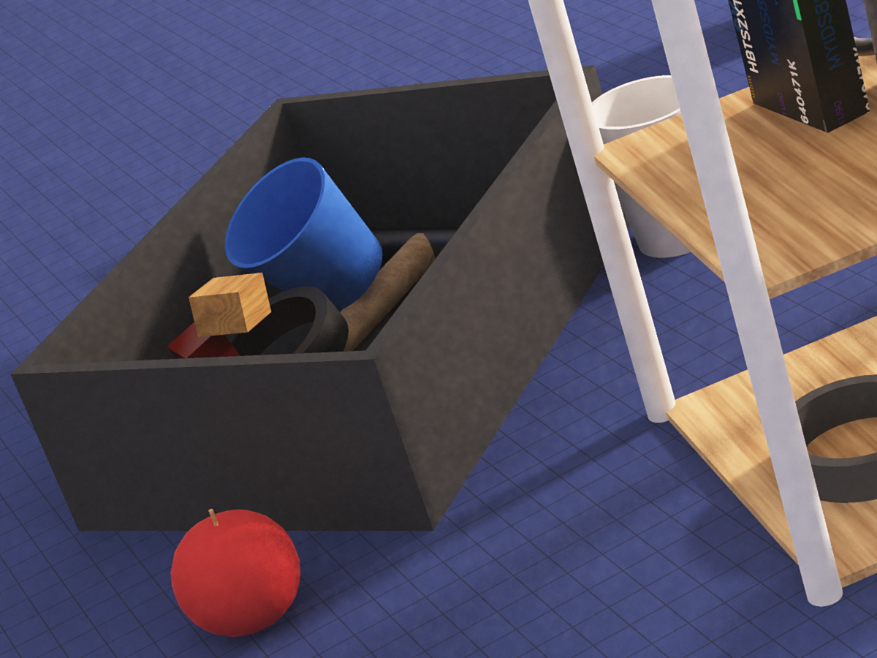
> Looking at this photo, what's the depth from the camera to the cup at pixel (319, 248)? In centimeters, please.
152
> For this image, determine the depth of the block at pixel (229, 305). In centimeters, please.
143
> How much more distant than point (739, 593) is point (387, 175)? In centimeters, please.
48
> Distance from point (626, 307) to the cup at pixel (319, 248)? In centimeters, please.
27
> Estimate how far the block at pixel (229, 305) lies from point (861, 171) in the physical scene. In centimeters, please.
44
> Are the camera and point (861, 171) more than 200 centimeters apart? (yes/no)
no
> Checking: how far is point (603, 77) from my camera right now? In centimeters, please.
186
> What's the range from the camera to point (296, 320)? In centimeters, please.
150
